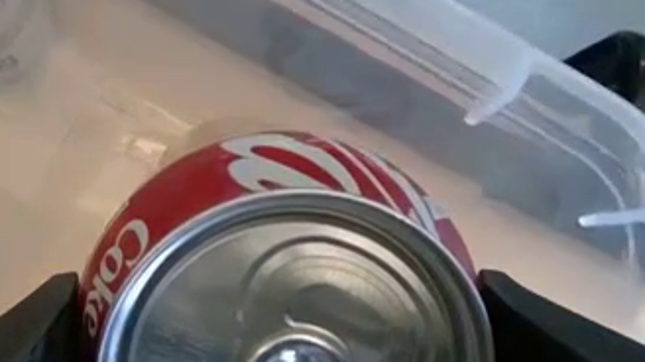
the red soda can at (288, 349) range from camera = 0.088 meters.
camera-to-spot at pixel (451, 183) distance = 0.283 meters.
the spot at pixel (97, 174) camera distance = 0.262 meters.
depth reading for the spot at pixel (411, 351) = 0.092 meters.
